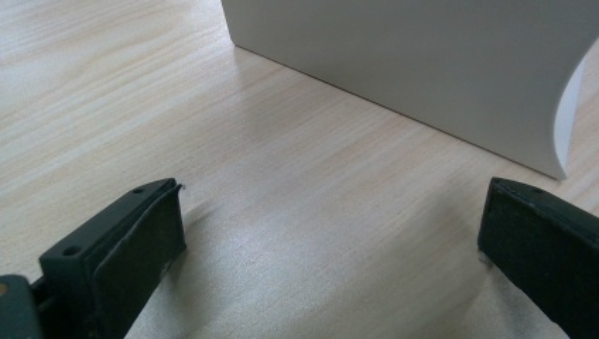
Question: For this image, determine the depth of pixel (x=34, y=212). Reply in plain English.
Answer: The distance between the lens and pixel (x=34, y=212) is 103 millimetres.

Question: Say which is nearer to the lens: pixel (x=149, y=185) or pixel (x=505, y=130). Reply in plain English.
Answer: Between pixel (x=149, y=185) and pixel (x=505, y=130), the lens is nearest to pixel (x=149, y=185).

Question: which of the white rack plate seen at (x=424, y=64) and pixel (x=190, y=24) does the camera see from farther away
Reply in plain English.
Answer: Comparing pixel (x=190, y=24) and the white rack plate seen at (x=424, y=64), the more distant object is pixel (x=190, y=24).

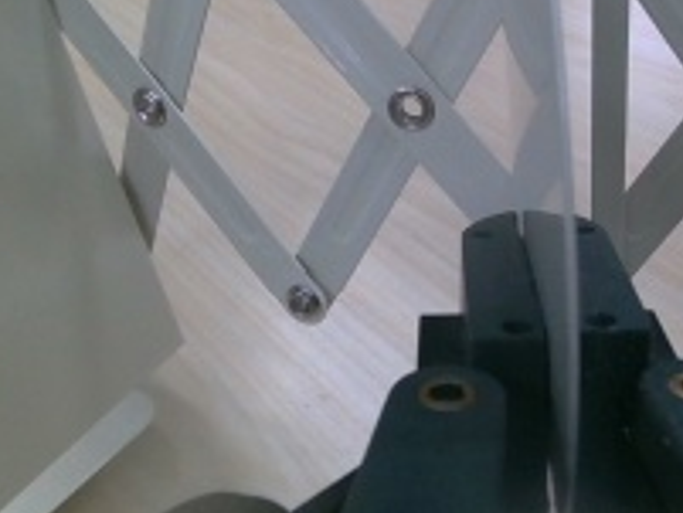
Question: For this image, determine the depth of pixel (x=276, y=225). Reply in plain English.
Answer: The distance between the lens and pixel (x=276, y=225) is 311 millimetres.

Question: Say which is nearer to the lens: pixel (x=283, y=208) or pixel (x=331, y=355). Reply in plain English.
Answer: Between pixel (x=283, y=208) and pixel (x=331, y=355), the lens is nearest to pixel (x=331, y=355).

Question: which of pixel (x=344, y=93) and pixel (x=188, y=412) does the camera see from farther away
Reply in plain English.
Answer: Comparing pixel (x=188, y=412) and pixel (x=344, y=93), the more distant object is pixel (x=344, y=93).

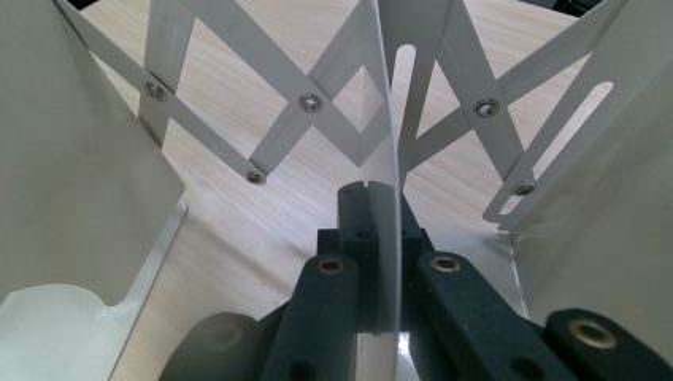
Question: For this image, determine the depth of pixel (x=303, y=80). Reply in plain English.
Answer: The distance between the lens and pixel (x=303, y=80) is 130 millimetres.

Question: Say which is nearer to the lens: pixel (x=270, y=75) or pixel (x=437, y=167). Reply in plain English.
Answer: Between pixel (x=270, y=75) and pixel (x=437, y=167), the lens is nearest to pixel (x=270, y=75).

Question: which of pixel (x=457, y=50) and the riveted crossing bars seen at (x=308, y=103) does the camera see from farther away
Reply in plain English.
Answer: Comparing the riveted crossing bars seen at (x=308, y=103) and pixel (x=457, y=50), the more distant object is the riveted crossing bars seen at (x=308, y=103).

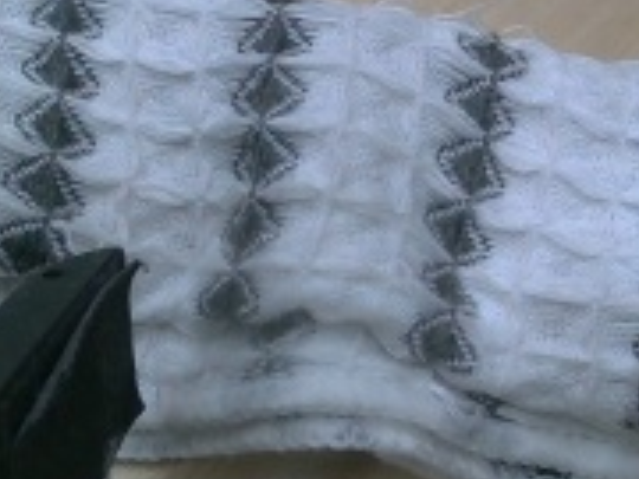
Question: For this image, determine the depth of the folded towel seen at (x=363, y=211). Reply in plain English.
Answer: The distance between the lens and the folded towel seen at (x=363, y=211) is 109 millimetres.

Question: which of pixel (x=491, y=15) and pixel (x=544, y=392) does the camera see from farther away
Reply in plain English.
Answer: Comparing pixel (x=544, y=392) and pixel (x=491, y=15), the more distant object is pixel (x=491, y=15).

